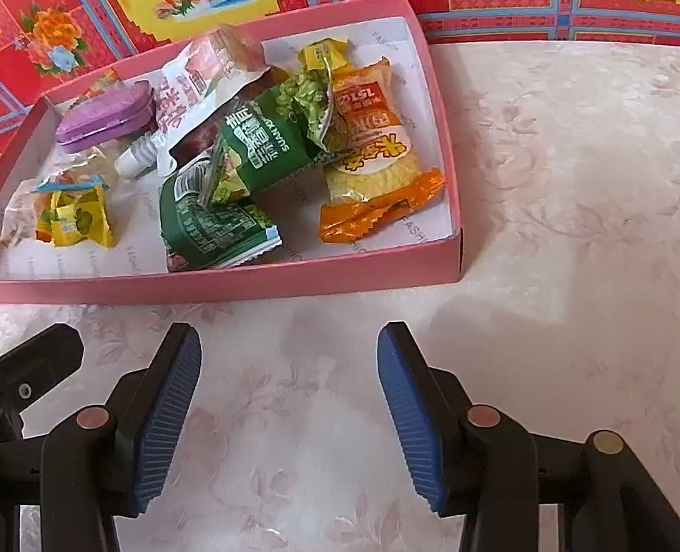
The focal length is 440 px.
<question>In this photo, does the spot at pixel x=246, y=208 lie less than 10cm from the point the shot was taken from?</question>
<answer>no</answer>
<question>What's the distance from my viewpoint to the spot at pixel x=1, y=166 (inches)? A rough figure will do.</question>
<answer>Its depth is about 9in.</answer>
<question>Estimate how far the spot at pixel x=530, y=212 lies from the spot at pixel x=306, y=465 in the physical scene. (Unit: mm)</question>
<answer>Somewhere around 128mm.</answer>
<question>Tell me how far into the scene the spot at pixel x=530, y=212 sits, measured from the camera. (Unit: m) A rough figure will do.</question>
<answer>The camera is 0.17m from the spot at pixel x=530, y=212.</answer>
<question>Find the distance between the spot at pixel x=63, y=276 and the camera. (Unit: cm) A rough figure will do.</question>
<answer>The spot at pixel x=63, y=276 sits about 20cm away.</answer>
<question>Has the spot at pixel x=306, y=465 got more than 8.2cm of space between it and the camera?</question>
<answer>yes</answer>
